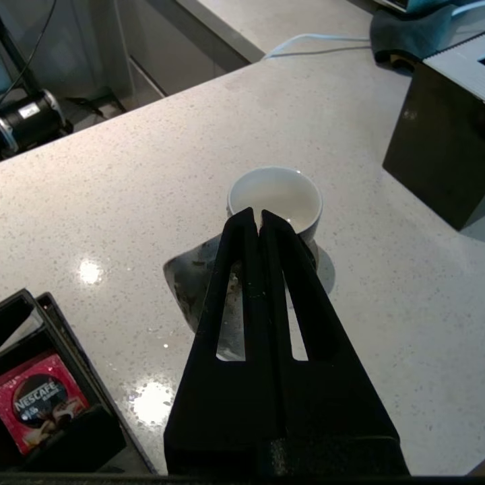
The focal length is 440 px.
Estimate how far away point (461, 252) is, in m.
0.495
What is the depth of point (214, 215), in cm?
53.6
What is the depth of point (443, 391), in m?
0.407
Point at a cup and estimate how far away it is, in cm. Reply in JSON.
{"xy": [274, 189], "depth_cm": 43.7}
